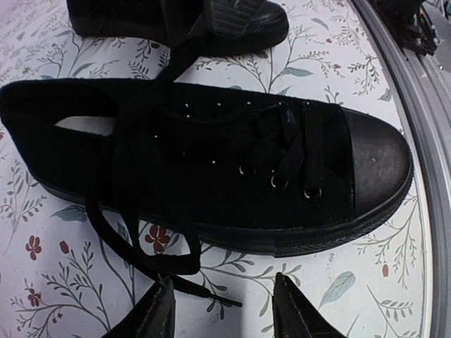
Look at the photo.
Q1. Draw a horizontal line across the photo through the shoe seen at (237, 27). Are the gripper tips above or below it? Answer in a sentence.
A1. In the photo, the gripper tips are below the shoe seen at (237, 27).

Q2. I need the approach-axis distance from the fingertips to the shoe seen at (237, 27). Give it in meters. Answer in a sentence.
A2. Ignoring sideways offset, the shoe seen at (237, 27) is ahead of the fingertips along the tool axis by 0.052 meters.

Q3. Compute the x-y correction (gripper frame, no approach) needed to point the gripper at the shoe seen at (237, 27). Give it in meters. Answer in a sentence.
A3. To line the gripper up with the shoe seen at (237, 27) in its own frame, it should move 0.006 meters to the right and 0.102 meters up.

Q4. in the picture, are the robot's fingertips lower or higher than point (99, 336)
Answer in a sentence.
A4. The robot's fingertips are higher in the picture.

